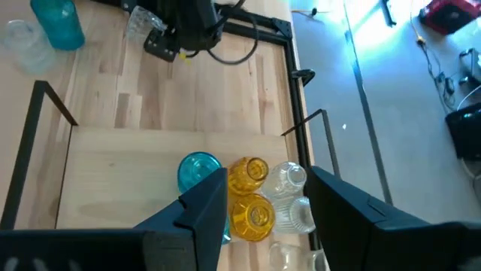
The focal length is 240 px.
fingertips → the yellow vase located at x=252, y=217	10.6in
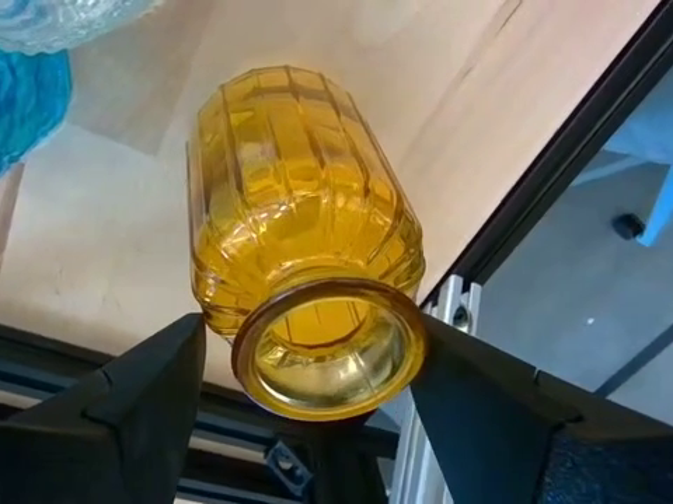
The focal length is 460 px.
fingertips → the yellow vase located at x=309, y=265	0.8in
